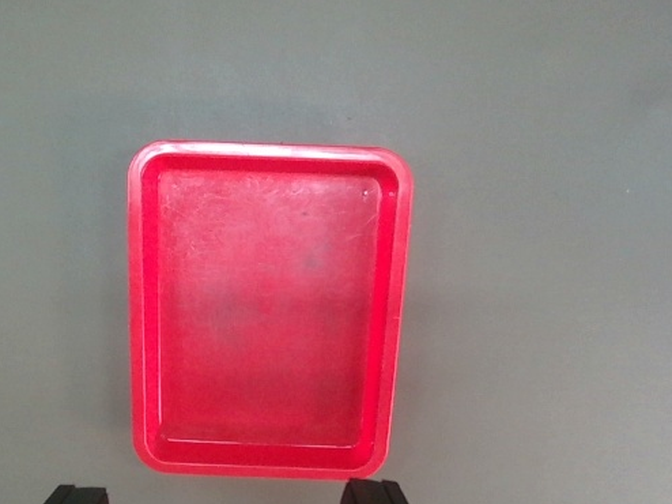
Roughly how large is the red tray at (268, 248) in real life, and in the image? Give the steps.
Actual span ≈ 33.2 cm
Edges: (259, 474), (271, 144)
Apparent span = √((271 − 259)² + (474 − 144)²) = 330 px
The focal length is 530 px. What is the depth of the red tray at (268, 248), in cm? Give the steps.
Distance = focal length × actual span ÷ apparent span = 530 × 33.2 ÷ 330 = 53.3 cm
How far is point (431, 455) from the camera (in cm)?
57.8
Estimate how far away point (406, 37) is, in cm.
48.6
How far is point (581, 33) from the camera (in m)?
0.48
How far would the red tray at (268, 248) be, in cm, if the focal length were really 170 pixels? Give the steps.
Distance = focal length × actual span ÷ apparent span = 170 × 33.2 ÷ 330 = 17.1 cm
